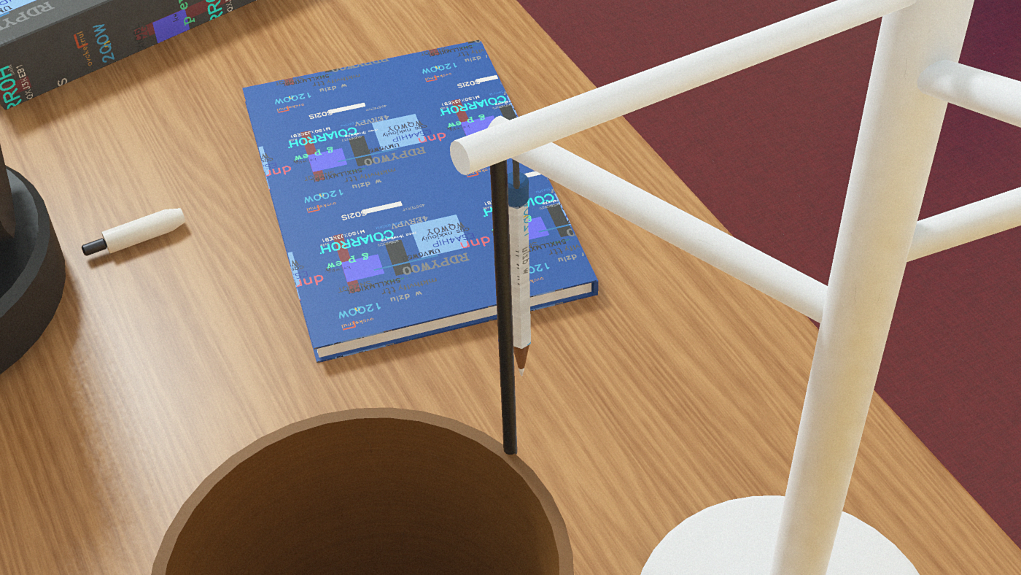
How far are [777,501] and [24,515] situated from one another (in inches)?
11.60

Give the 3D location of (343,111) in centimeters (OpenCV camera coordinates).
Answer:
(-8.5, -8.9, 70.1)

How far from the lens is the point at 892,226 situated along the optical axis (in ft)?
1.115

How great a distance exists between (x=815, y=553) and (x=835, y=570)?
65 millimetres

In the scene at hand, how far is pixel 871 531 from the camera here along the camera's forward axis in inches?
20.30

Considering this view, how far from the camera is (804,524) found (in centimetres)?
43.5

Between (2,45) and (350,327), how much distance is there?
0.256 m

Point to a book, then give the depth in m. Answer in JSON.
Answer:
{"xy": [399, 200], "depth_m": 0.654}

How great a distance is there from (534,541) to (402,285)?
1.034 ft

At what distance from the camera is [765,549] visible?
1.678 feet

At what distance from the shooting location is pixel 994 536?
52.9 cm

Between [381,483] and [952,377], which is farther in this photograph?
[952,377]

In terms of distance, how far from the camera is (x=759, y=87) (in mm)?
2215

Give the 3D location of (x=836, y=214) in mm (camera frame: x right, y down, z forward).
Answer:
(473, -106, 2010)

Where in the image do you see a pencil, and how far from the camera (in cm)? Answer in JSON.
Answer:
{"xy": [520, 267], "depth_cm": 46.0}

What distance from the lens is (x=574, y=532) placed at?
0.535 metres

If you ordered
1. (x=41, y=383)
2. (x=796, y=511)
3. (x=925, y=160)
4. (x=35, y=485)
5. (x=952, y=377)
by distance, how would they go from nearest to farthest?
1. (x=925, y=160)
2. (x=796, y=511)
3. (x=35, y=485)
4. (x=41, y=383)
5. (x=952, y=377)

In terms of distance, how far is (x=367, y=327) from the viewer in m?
0.598

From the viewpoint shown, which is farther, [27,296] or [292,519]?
[27,296]
